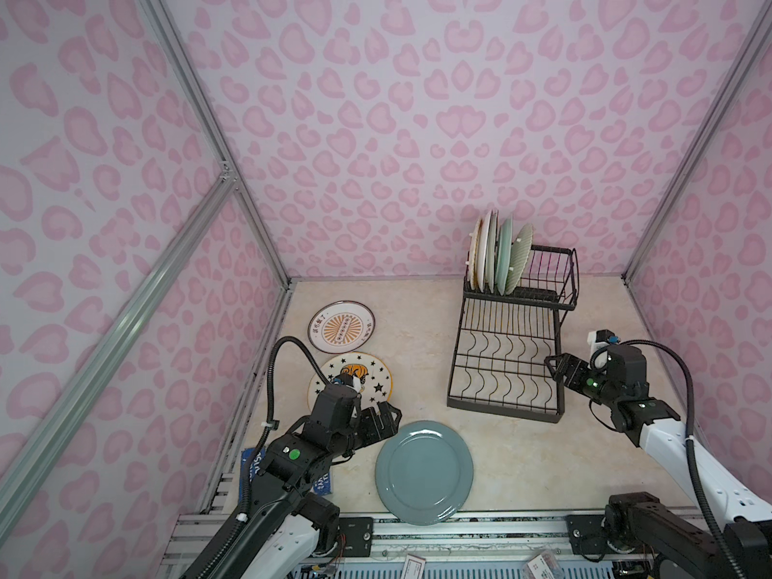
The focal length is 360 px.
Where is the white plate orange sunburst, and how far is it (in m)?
(337, 326), 1.094 m
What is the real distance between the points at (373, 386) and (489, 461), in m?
0.35
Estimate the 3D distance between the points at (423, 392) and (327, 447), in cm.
42.0
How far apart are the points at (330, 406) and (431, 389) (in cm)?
42.7
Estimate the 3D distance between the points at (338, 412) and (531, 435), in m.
0.52
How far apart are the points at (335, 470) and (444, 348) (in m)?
0.42
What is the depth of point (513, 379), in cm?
96.0
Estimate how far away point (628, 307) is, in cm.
115.3
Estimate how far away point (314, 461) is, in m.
0.53
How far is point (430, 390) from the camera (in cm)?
96.4
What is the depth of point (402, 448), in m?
0.86
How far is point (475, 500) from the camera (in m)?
0.80
